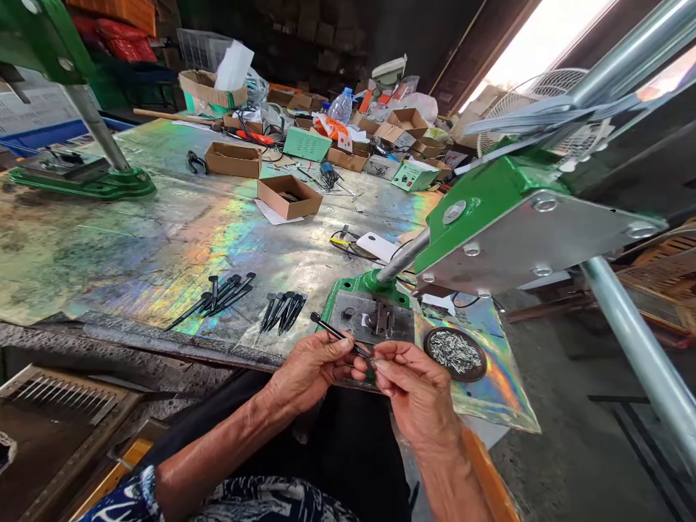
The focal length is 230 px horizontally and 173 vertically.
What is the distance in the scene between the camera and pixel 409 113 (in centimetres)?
107.1

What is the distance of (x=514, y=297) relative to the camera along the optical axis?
1524 millimetres

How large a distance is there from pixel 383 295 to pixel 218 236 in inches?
15.77

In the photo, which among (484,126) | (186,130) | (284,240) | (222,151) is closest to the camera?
(484,126)

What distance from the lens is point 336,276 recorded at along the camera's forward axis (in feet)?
1.677

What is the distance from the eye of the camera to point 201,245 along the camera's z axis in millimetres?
459

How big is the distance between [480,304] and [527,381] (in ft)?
3.465

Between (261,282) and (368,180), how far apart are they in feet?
2.280

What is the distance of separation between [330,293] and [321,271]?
75 millimetres

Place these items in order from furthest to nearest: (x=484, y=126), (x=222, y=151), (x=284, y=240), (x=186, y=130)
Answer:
(x=186, y=130) → (x=222, y=151) → (x=284, y=240) → (x=484, y=126)

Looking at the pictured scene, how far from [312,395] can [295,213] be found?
506 mm

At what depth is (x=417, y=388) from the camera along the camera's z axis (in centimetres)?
21.6

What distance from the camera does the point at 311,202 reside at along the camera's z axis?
0.605 m

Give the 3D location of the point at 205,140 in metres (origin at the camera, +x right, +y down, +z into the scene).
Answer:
(-0.509, -0.573, 0.760)

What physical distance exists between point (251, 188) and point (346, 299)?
0.521 meters

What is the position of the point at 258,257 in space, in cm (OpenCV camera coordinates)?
(-19.8, -1.1, 48.1)

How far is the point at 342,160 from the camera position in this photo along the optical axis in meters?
0.863

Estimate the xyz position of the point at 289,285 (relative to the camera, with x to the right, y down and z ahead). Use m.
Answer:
(-0.122, 0.068, 0.460)

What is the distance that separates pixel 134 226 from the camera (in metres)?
0.443

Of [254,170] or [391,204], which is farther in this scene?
[391,204]

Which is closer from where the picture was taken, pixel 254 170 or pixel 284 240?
pixel 284 240

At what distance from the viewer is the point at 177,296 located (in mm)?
367
